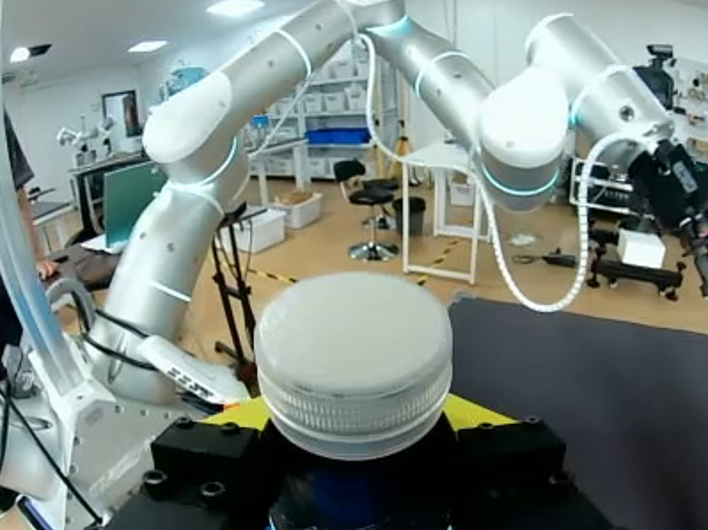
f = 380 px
**Question:** Find the depth of point <355, 495>. (in centimetres) Answer in JSON.
**Answer:** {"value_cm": 8.3}

**Question:** What's the depth of point <396, 302> in this frame? (in centimetres) Answer in JSON.
**Answer:** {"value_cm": 8.5}

**Question:** How distant is point <132, 98> from point <492, 13>? (in centimetres) Answer in JSON.
**Answer:** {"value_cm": 551.0}

**Question:** Where along the depth axis is point <132, 98>, counting from the camera? (in centimetres) Answer in JSON.
**Answer:** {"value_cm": 501.7}

**Question:** Can you tell how far point <364, 436> is from the camera? (in centimetres) Answer in JSON.
**Answer:** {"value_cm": 7.4}

**Question:** More than 70 centimetres between the camera and point <494, 126>? Answer in JSON.
**Answer:** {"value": false}

**Question:** Which is nearer to us in this shot, point <492, 13> or point <565, 348>? Answer in JSON.
**Answer:** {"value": "point <565, 348>"}

